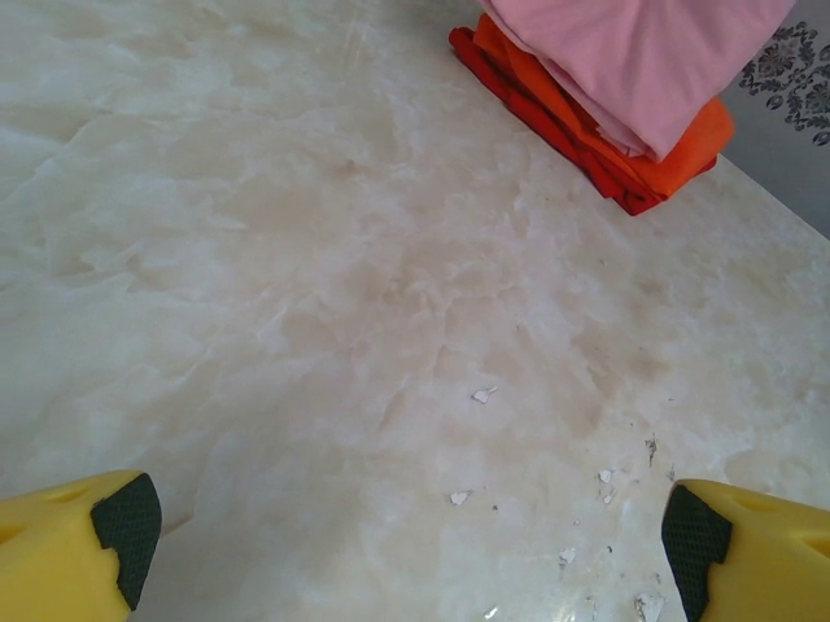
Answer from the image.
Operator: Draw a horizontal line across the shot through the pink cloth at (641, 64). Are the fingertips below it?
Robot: yes
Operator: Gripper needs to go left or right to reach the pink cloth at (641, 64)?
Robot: right
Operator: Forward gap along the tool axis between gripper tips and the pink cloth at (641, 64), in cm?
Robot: 31.4 cm
